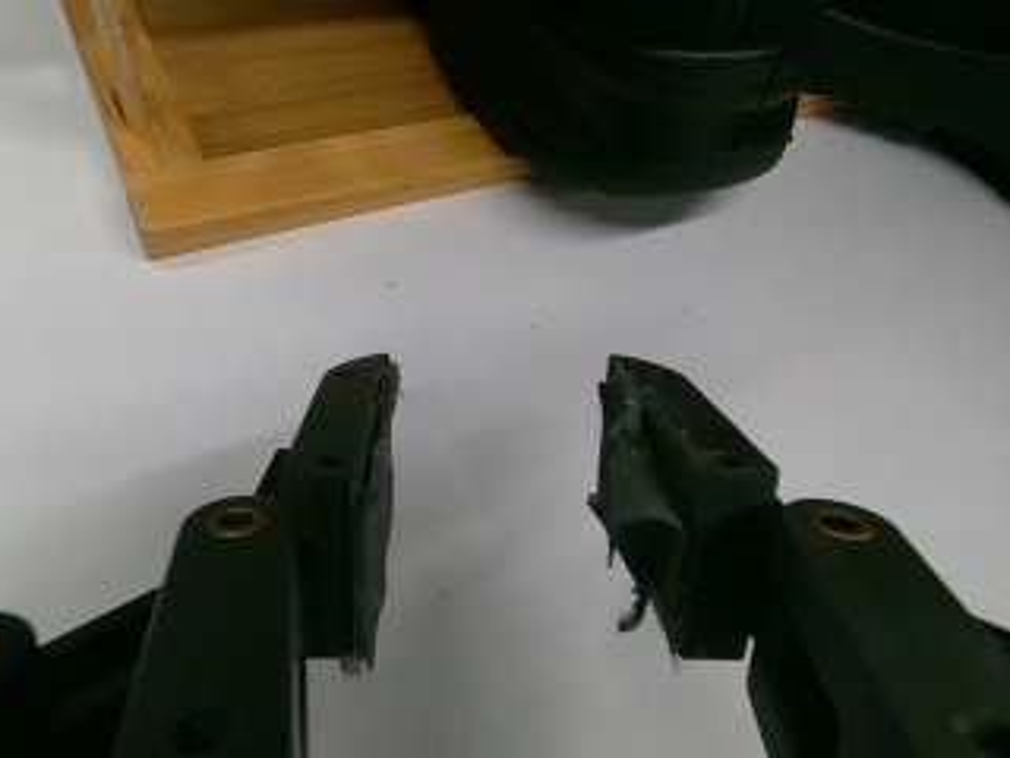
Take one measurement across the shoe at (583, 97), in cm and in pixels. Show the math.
Actual span ≈ 9.1 cm
Edge pixels: (462, 97), (796, 97)
Span in the image = 796 - 462 = 334 px
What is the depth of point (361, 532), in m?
0.07
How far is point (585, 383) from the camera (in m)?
0.17
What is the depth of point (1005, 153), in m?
0.24
